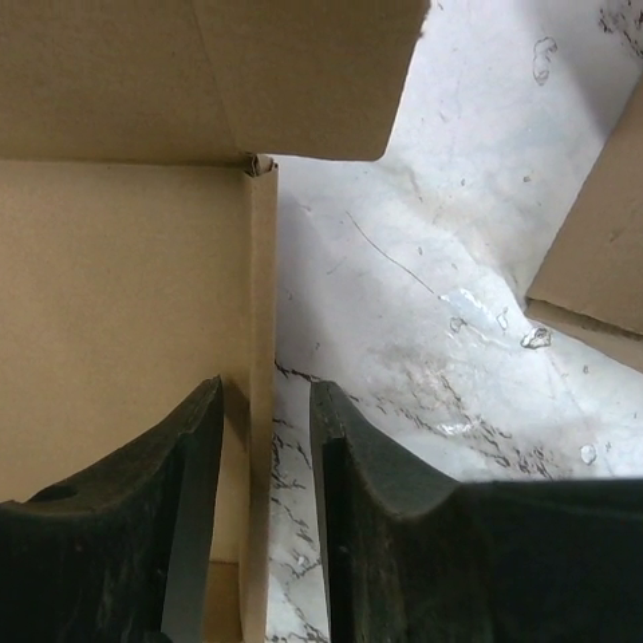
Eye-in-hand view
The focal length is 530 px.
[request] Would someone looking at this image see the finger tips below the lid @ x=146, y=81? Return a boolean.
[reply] true
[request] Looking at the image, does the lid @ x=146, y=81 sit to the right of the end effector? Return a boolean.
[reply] false
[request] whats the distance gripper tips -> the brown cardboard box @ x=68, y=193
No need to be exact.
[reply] 8cm
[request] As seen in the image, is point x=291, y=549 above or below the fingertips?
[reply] below
